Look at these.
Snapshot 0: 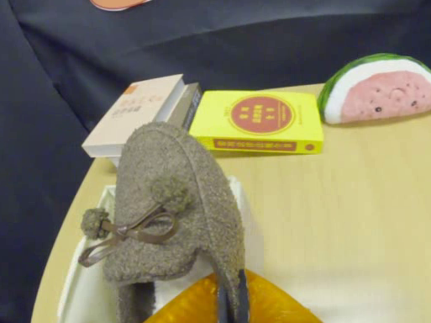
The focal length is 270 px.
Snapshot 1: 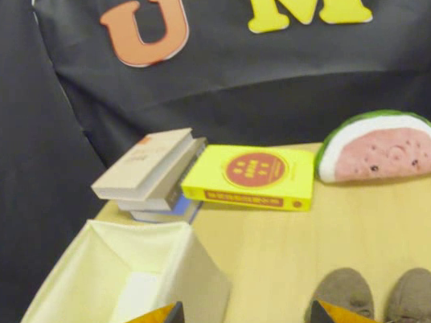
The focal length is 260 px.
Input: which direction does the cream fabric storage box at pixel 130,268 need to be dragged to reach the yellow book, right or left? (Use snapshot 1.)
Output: Right
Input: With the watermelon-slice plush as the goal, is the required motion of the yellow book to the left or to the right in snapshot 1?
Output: Right
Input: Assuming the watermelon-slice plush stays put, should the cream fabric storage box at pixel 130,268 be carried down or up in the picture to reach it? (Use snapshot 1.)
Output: Up
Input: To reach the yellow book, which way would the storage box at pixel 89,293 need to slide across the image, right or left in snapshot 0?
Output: Right
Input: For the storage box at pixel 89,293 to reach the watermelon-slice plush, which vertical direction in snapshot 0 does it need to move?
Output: Up
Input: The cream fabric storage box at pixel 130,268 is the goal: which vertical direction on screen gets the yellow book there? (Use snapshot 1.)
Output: Down
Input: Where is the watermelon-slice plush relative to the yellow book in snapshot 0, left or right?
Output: Right
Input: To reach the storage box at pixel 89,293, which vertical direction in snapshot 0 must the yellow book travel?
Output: Down
